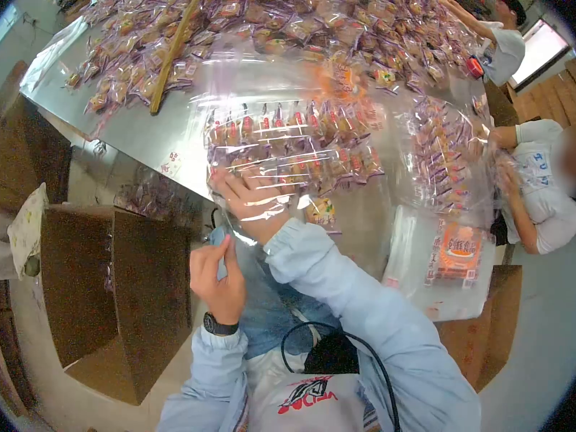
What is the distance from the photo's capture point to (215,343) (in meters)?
0.299

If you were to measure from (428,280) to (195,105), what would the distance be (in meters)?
0.676

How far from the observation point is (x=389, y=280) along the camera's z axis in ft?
1.405

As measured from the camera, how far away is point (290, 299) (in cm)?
49.1

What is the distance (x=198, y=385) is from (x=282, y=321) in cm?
23.6

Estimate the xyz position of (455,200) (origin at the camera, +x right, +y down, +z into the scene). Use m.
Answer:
(0.393, -0.036, 0.411)

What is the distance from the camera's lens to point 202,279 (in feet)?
0.929

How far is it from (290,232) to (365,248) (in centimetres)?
22.2

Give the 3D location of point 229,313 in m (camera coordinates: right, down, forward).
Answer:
(-0.087, 0.148, 0.303)

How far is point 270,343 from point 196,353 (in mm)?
180

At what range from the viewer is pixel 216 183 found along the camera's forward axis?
354 millimetres

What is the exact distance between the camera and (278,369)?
1.247 ft

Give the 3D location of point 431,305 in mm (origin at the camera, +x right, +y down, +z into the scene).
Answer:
(360, 223, 435)

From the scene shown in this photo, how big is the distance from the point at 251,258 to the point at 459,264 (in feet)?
1.771

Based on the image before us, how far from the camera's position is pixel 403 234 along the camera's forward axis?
0.441 metres

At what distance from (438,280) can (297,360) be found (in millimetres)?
378

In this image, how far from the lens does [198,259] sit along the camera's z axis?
0.291 meters

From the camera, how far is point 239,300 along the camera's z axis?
31.1 cm
